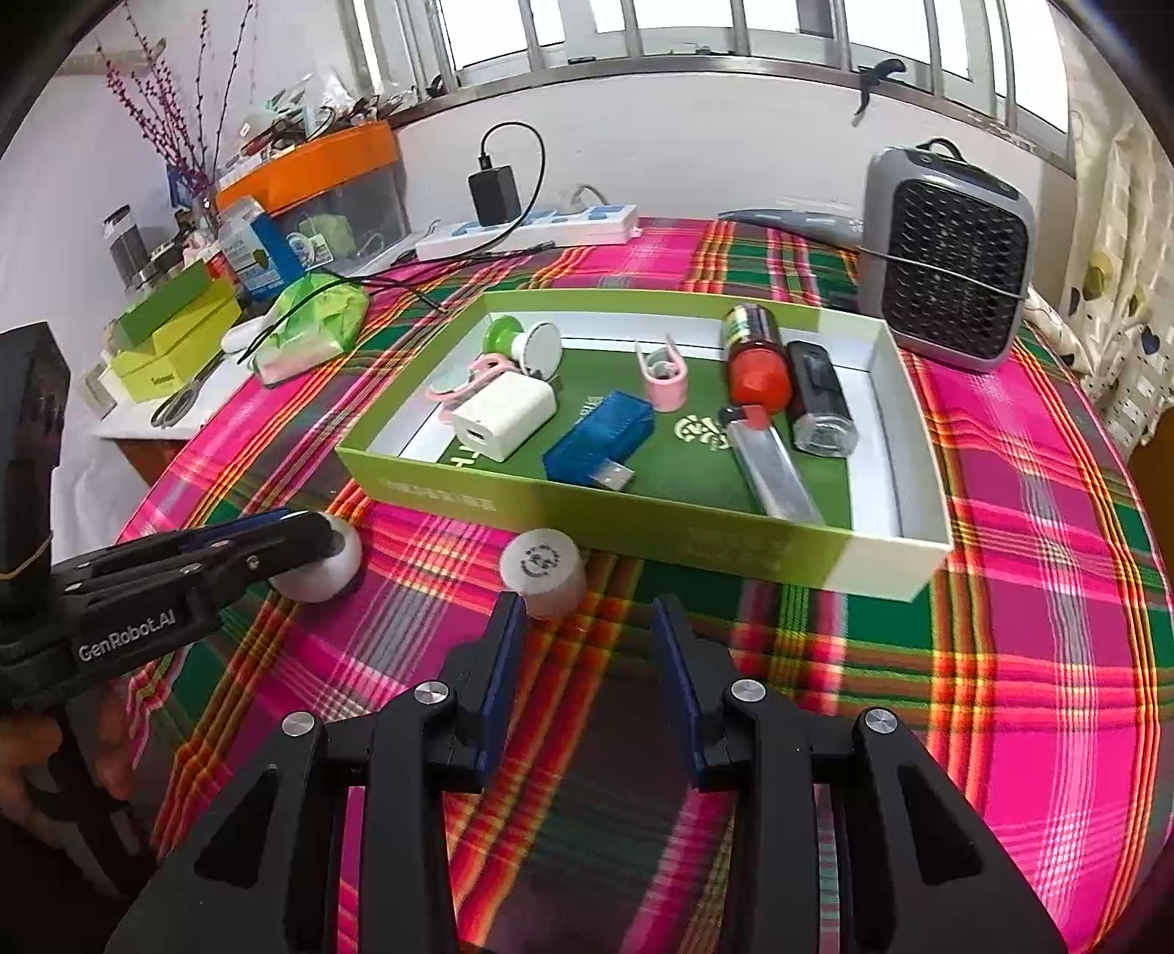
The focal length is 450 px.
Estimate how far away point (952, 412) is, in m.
0.18
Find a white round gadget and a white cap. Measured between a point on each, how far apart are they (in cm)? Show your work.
White round gadget: pixel (320, 581), depth ~ 15.6 cm
White cap: pixel (540, 564), depth ~ 14.4 cm
Offset across the image ~ 9.2 cm
Depth offset = 15.6 - 14.4 = 1.2 cm
Total distance = sqrt(offset across the image**2 + depth offset**2) = sqrt(9.2**2 + 1.2**2) = 9.3 cm
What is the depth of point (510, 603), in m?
0.11
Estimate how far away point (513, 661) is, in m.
0.10
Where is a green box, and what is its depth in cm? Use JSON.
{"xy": [837, 561], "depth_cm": 12.6}
